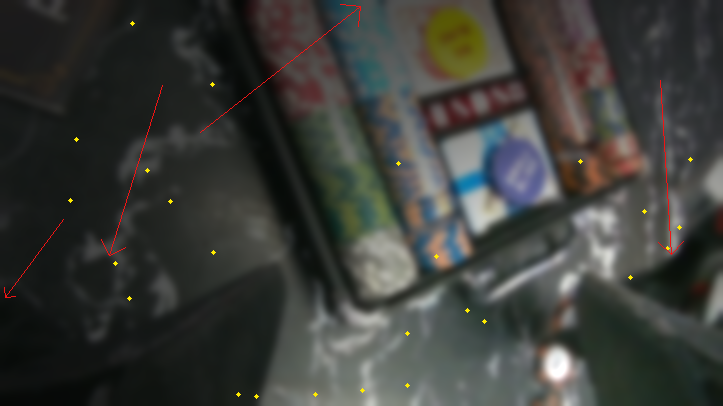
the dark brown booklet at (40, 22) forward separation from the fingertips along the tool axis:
14.5 cm.
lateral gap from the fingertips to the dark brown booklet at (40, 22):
19.1 cm left.
